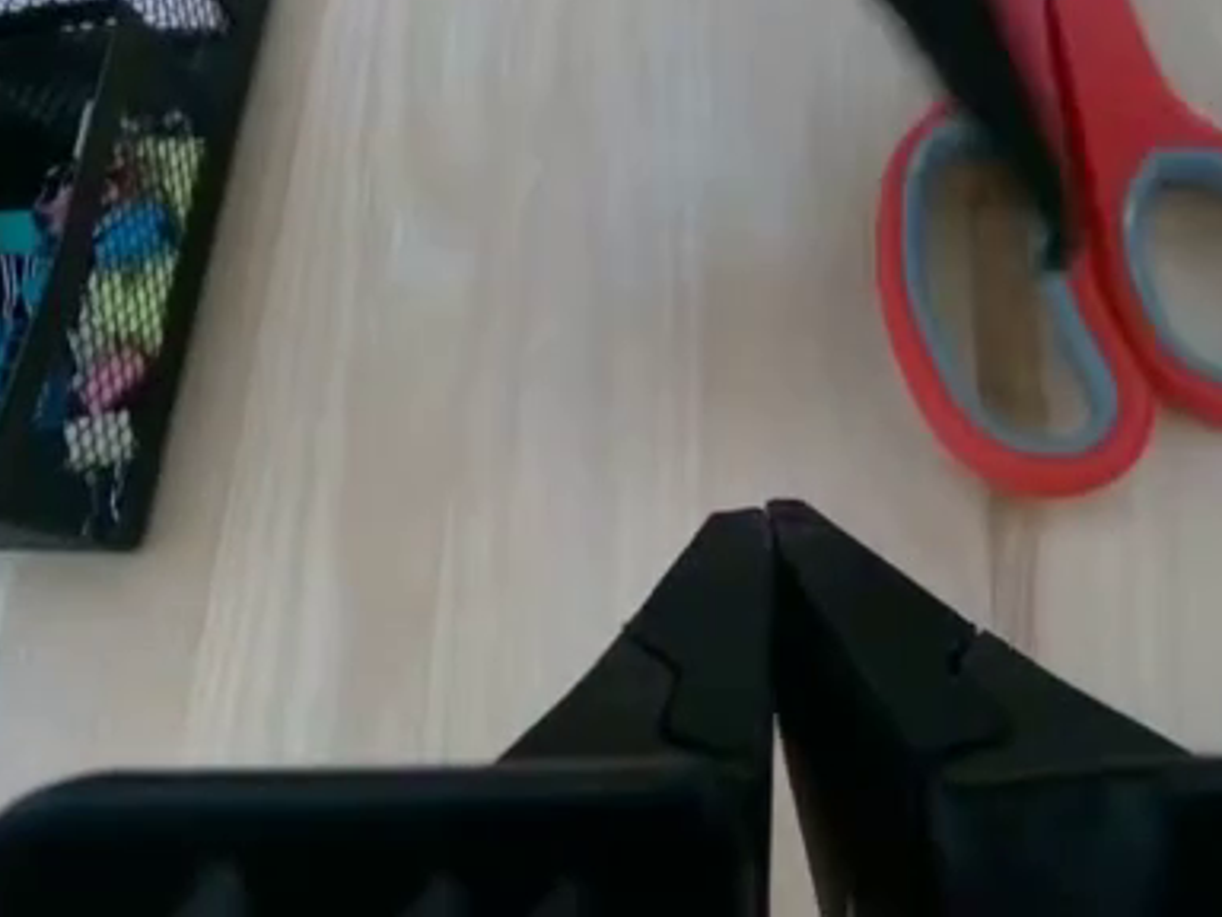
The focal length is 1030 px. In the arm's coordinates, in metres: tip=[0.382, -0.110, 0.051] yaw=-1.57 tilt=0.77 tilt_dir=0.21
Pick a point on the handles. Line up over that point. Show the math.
Handles: at (1131, 278)
Spot straight below the gripper: (803, 622)
Gap right in the picture ≈ 0.056 m
Gap up in the picture ≈ 0.050 m
Picture right, in the arm's axes = (cos(yaw), sin(yaw)) = (cos(-1.57), sin(-1.57)) = (0.001, -1.000)
Picture up, in the arm's axes = (-sin(yaw), cos(yaw)) = (1.000, 0.001)
Move = gap right × picture right + gap up × picture up = 0.056 × (0.001, -1.000) + 0.050 × (1.000, 0.001) = (0.050, -0.056) m
New position = tip + move = (0.382, -0.110) + (0.050, -0.056) = (0.432, -0.166) m
Length of the move = √(0.050² + (-0.056)²) = 0.075 m
Lined up to begin with (within 0.02 m)? 0.075 ≥ 0.02, so no
